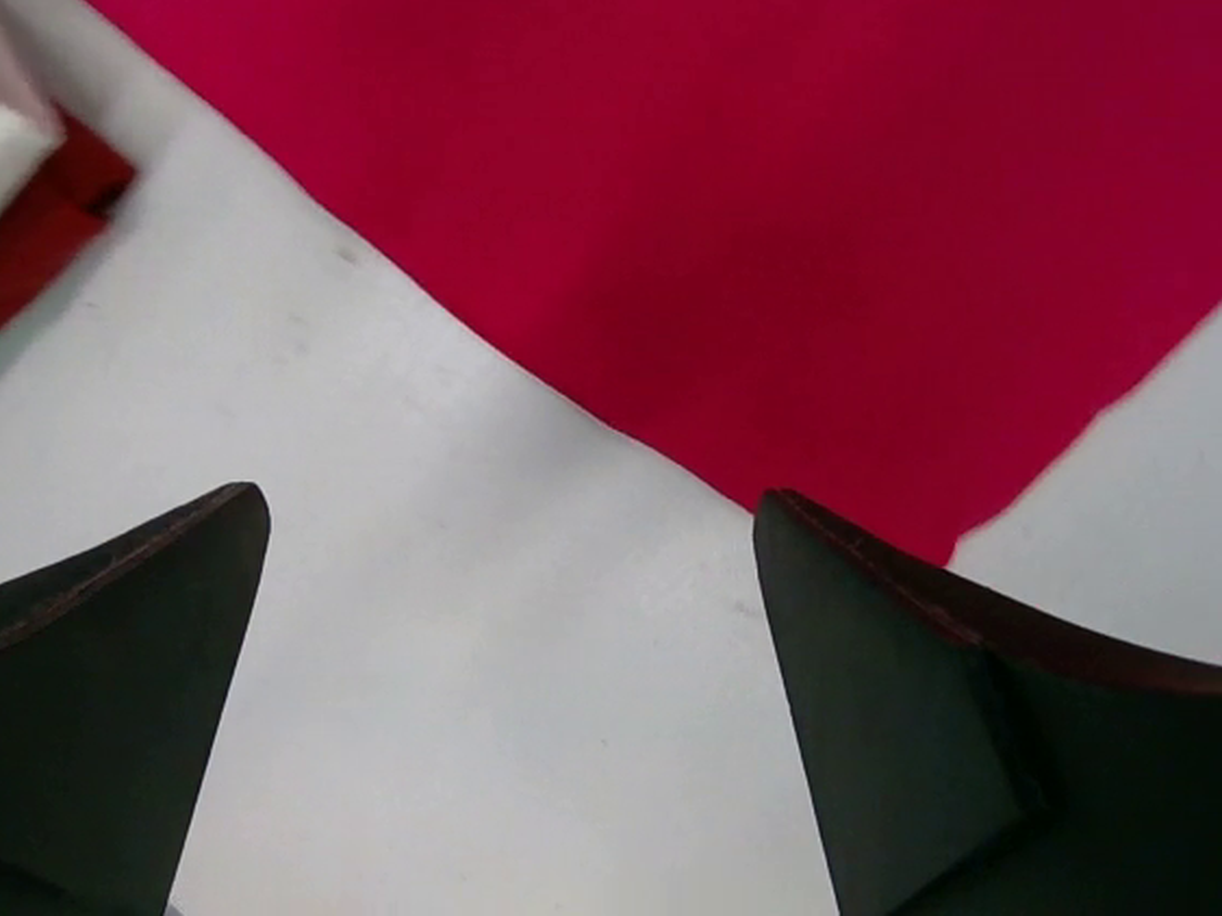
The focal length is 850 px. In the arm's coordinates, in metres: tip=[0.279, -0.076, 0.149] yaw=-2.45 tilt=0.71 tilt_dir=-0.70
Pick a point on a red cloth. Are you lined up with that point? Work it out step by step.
Red cloth: pixel (836, 179)
Spot straight below the gripper: (587, 380)
Offset right in the image ≈ 0.076 m
Offset up in the image ≈ 0.065 m
Image right, in the arm's axes = (cos(yaw), sin(yaw)) = (cos(-2.45), sin(-2.45)) = (-0.770, -0.638)
Image up, in the arm's axes = (-sin(yaw), cos(yaw)) = (0.638, -0.770)
Move = offset right × image right + offset up × image up = 0.076 × (-0.770, -0.638) + 0.065 × (0.638, -0.770) = (-0.017, -0.099) m
New position = tip + move = (0.279, -0.076) + (-0.017, -0.099) = (0.262, -0.175) m
Length of the move = √((-0.017)² + (-0.099)²) = 0.100 m
Lined up (within 0.02 m)? 0.100 ≥ 0.02, so no
